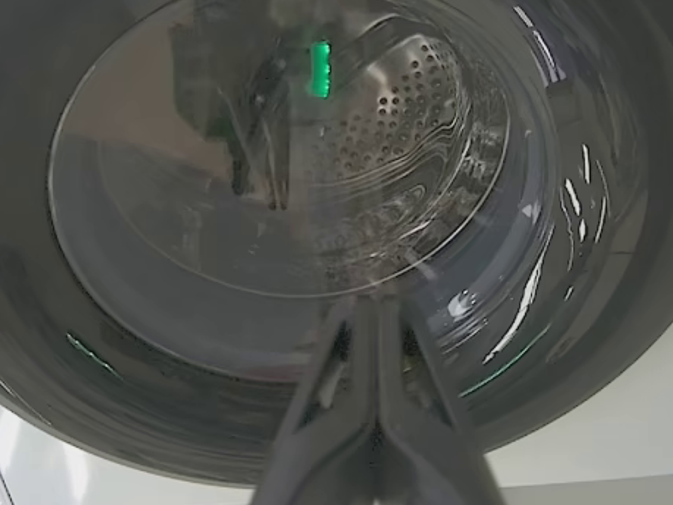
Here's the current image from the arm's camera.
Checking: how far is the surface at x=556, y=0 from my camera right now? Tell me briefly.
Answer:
In this image, the depth of the surface at x=556, y=0 is roughly 0.320m.
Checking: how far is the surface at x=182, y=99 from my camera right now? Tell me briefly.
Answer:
In this image, the depth of the surface at x=182, y=99 is roughly 0.393m.
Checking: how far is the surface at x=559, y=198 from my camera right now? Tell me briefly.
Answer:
In this image, the depth of the surface at x=559, y=198 is roughly 0.415m.
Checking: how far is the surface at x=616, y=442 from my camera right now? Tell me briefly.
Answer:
In this image, the depth of the surface at x=616, y=442 is roughly 0.576m.
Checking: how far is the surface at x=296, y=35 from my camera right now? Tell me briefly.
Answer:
In this image, the depth of the surface at x=296, y=35 is roughly 0.379m.
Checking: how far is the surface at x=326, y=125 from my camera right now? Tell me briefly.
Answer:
In this image, the depth of the surface at x=326, y=125 is roughly 0.423m.
